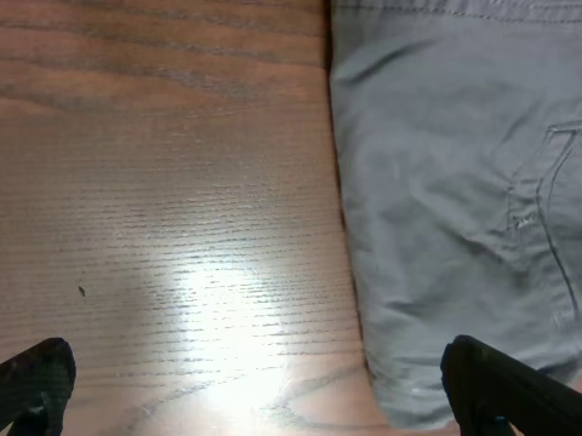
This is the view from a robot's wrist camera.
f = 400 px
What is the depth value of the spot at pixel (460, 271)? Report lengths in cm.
28.7 cm
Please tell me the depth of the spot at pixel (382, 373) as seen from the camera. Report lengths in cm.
30.2 cm
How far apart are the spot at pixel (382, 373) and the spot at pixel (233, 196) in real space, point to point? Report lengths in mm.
182 mm
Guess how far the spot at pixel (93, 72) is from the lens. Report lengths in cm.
18.7 cm
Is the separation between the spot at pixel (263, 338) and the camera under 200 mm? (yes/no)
No
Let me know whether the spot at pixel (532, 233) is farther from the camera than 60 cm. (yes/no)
No
